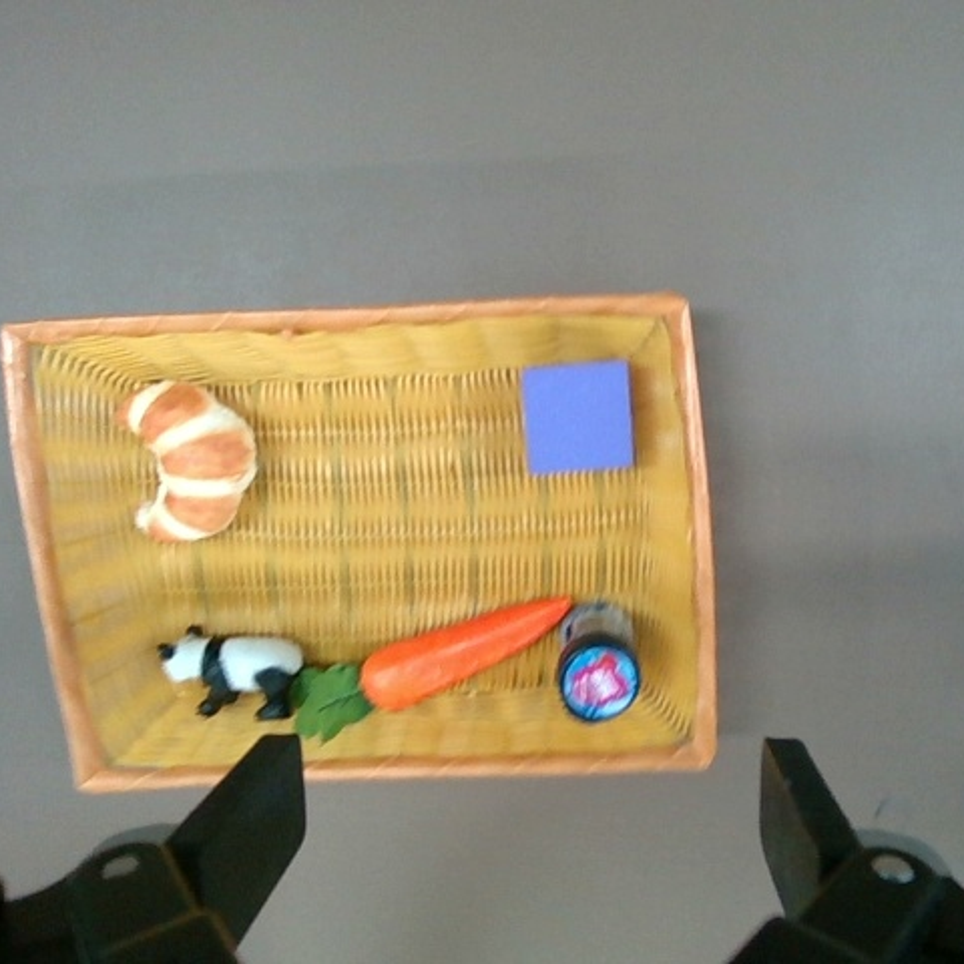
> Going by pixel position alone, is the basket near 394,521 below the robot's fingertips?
no
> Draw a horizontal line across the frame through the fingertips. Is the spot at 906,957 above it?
no
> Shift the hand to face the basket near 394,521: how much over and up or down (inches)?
4.4 inches to the left, 0.5 inches up
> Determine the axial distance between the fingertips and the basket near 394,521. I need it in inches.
13.8 inches
